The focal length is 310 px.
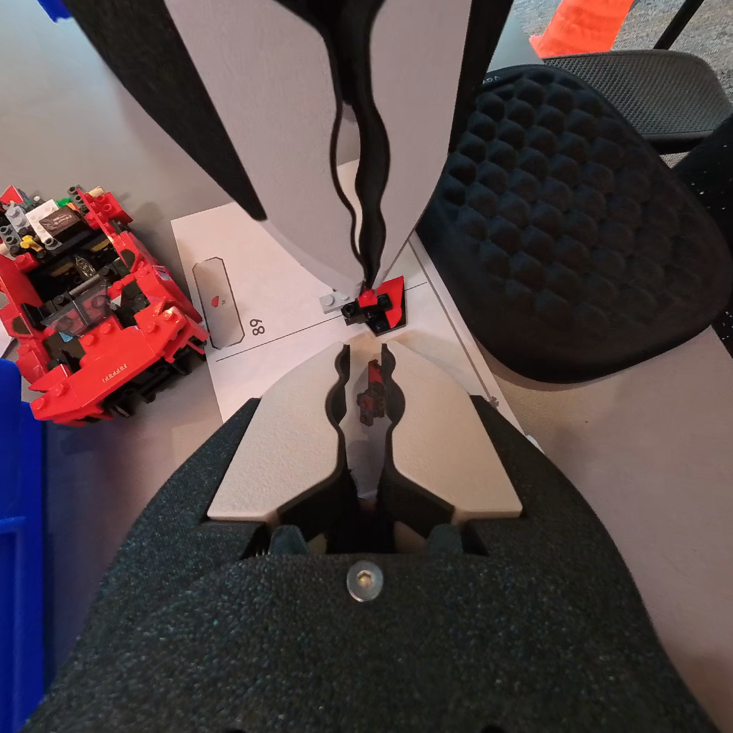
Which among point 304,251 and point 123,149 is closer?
point 304,251

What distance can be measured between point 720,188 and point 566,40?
136.2 centimetres

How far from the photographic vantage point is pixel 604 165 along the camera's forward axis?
0.507 feet

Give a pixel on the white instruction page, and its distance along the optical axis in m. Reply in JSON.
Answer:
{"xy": [246, 254], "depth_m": 0.171}

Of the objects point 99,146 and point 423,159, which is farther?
point 99,146

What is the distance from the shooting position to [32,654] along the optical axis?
0.346 ft

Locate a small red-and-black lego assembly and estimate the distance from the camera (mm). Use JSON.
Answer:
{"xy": [376, 311], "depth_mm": 148}

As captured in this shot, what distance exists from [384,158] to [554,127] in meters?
0.139

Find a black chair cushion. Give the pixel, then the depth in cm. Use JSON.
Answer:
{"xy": [575, 222], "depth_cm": 14.7}

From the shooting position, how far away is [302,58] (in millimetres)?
63

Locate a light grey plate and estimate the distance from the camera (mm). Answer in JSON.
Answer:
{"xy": [331, 303], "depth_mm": 156}

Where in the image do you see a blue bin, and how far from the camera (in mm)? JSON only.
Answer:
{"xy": [16, 515], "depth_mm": 111}

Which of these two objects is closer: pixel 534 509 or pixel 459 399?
pixel 534 509

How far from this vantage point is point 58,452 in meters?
0.145

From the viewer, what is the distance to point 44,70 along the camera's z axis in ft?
0.732

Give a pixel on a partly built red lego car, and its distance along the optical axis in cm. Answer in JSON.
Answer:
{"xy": [91, 309], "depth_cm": 13.0}

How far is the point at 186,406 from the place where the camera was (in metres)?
0.149

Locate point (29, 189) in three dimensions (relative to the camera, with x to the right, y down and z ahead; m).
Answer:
(-0.211, -0.111, 0.192)

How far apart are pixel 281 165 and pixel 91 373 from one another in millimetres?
110

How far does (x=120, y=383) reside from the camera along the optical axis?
0.120 meters

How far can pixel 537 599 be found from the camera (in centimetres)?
4.7

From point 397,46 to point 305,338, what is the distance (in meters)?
0.111

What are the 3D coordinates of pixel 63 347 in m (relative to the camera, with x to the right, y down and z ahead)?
(-0.133, -0.008, 0.135)
